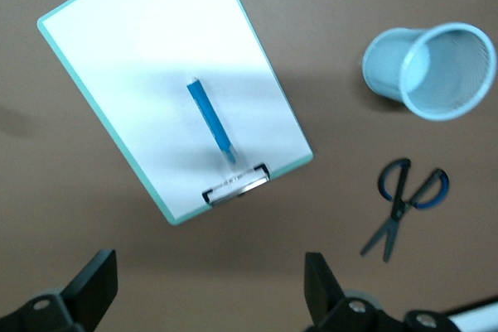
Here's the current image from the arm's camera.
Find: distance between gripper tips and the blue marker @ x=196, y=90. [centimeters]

25.6 cm

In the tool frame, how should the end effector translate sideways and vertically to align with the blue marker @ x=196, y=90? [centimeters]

3.3 cm to the left, 9.7 cm up

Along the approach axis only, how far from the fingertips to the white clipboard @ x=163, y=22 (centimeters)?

23.3 cm

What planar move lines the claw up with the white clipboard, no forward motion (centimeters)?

7.0 cm to the left, 17.6 cm up

